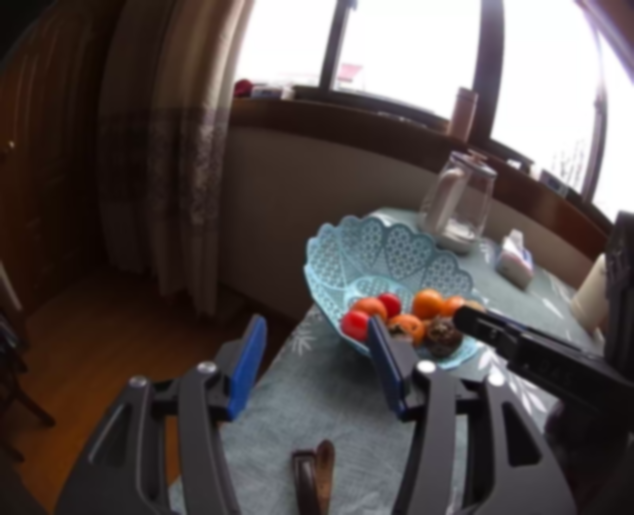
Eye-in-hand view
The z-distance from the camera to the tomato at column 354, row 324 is 200 mm.
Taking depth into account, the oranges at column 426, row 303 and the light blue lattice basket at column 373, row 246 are 111 mm apart.
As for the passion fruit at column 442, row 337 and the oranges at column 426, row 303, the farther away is the oranges.
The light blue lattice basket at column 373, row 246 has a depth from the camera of 326 mm.
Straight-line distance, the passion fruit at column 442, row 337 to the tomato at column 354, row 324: 91 mm.
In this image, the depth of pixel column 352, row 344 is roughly 180 mm.
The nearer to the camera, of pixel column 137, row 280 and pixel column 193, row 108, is pixel column 193, row 108.
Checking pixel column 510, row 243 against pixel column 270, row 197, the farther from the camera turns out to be pixel column 270, row 197.
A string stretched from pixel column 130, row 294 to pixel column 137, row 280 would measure 117 mm.
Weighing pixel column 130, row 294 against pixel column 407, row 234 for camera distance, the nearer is pixel column 407, row 234.
